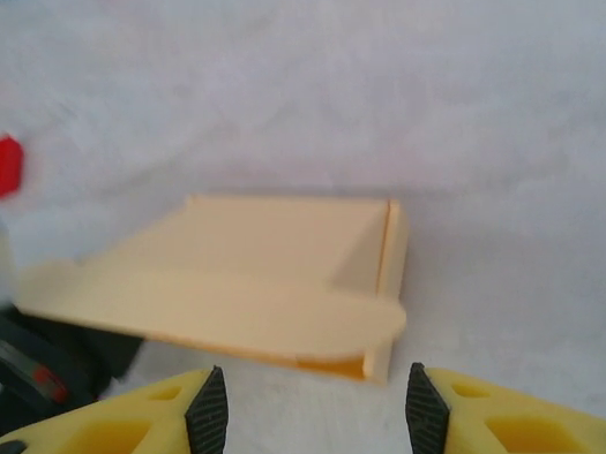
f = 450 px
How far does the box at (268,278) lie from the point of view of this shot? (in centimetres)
19.9cm
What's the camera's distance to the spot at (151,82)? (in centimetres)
47.1cm
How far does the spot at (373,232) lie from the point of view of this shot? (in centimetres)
24.2cm
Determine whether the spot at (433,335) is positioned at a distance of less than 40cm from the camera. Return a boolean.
true
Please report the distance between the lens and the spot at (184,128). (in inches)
16.7in
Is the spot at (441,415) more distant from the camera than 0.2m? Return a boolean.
false
